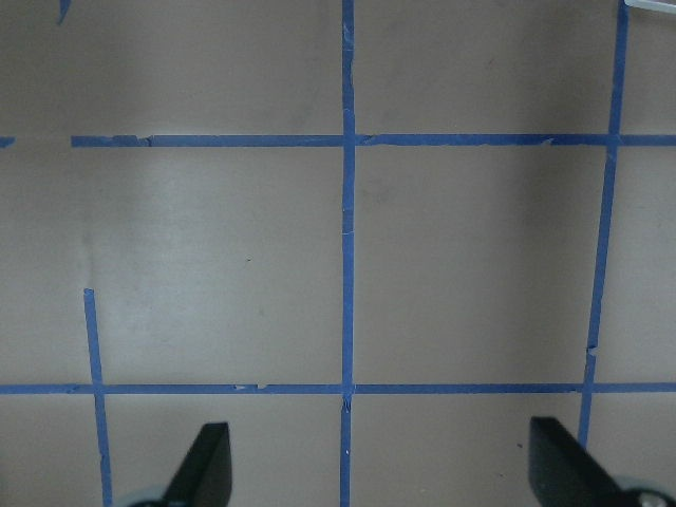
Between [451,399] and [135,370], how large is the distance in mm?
313

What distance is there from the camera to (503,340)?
477 millimetres

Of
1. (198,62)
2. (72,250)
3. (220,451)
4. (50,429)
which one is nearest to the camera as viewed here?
(220,451)

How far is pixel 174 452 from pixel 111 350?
123 millimetres

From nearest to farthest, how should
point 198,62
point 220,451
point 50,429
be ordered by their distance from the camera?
point 220,451, point 198,62, point 50,429

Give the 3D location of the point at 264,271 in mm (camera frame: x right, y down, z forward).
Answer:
(-71, 17, 464)

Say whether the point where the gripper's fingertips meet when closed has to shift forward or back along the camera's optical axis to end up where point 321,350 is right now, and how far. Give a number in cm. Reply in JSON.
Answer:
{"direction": "forward", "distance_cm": 31.8}

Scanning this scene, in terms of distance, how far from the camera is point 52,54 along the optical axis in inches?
16.81

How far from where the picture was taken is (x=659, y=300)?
0.469 metres

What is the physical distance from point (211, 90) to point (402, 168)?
0.600ft

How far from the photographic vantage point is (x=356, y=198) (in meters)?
0.451

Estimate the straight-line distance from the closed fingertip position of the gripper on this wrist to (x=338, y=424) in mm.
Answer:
352

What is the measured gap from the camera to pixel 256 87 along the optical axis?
1.418 ft

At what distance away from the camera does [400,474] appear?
1.653ft

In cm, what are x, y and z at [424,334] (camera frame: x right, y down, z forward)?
(8.1, 7.8, 47.5)

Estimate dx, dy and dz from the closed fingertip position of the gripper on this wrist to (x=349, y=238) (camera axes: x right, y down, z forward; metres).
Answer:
(-0.003, -0.072, 0.298)

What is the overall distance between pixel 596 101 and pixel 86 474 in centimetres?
61.2

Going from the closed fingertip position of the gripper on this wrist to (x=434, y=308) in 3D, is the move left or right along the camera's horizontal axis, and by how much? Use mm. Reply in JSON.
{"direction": "right", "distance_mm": 79}

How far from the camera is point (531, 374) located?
1.586 ft

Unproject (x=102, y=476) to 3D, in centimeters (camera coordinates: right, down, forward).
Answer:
(-24.5, 23.0, 50.5)

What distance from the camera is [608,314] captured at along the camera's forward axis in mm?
472

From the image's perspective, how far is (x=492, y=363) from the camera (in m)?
0.481

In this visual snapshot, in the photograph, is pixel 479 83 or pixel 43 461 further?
pixel 43 461

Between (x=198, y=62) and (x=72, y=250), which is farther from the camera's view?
(x=72, y=250)

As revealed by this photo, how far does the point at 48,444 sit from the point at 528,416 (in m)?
0.487

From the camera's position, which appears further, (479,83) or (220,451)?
(479,83)

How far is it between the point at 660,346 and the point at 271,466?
1.325 ft
